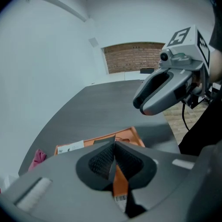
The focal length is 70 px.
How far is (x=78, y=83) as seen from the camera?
0.742 metres

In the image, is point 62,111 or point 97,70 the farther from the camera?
point 97,70

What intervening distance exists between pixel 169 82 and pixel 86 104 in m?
0.483

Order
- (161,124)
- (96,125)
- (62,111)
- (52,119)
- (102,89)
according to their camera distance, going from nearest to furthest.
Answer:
(161,124) → (96,125) → (52,119) → (62,111) → (102,89)

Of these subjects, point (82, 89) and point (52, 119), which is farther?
point (82, 89)

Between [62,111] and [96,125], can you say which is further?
[62,111]

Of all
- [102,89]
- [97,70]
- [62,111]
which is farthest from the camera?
[97,70]

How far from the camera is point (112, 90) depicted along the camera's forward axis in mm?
587

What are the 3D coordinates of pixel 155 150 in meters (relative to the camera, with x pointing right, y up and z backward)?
(0.052, -0.047, -0.061)

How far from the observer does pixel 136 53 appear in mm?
1089

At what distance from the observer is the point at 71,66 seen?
60.7 centimetres

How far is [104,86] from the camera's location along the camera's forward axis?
701mm

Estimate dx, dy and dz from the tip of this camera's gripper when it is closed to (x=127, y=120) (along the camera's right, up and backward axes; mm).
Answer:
(62, 9, -178)

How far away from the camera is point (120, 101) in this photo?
1.374 feet

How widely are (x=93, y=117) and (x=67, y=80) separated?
557mm

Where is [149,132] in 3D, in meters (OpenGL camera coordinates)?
(0.144, -0.083, -0.219)

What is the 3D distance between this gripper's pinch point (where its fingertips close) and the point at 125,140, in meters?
0.044

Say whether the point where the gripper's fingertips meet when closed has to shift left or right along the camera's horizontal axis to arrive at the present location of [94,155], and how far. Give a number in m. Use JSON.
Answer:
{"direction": "left", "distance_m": 0.031}

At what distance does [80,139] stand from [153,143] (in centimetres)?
28.1

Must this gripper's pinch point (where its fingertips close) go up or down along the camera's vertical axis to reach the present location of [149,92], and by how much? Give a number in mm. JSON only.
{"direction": "up", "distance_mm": 92}

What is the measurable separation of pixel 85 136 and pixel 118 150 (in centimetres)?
21.2

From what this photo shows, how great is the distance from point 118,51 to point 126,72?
523 mm

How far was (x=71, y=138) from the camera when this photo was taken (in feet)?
0.873

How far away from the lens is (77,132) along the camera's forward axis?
0.287 metres

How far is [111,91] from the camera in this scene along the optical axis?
570mm

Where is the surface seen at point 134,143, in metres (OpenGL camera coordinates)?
(0.053, -0.074, -0.137)

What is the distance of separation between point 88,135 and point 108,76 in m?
1.123
